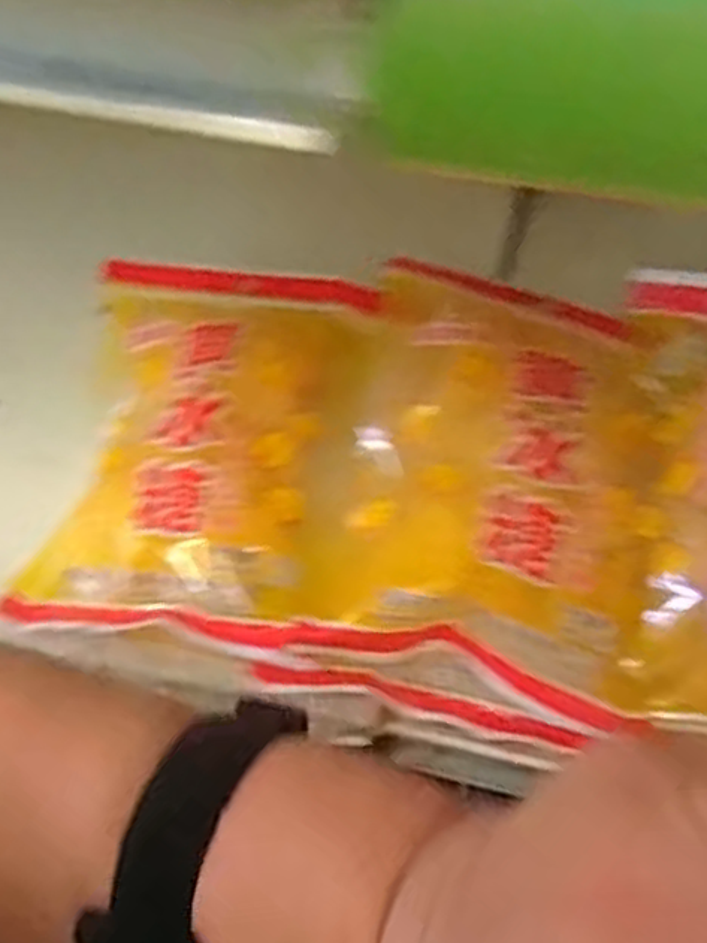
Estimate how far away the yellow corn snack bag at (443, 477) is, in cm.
41.2
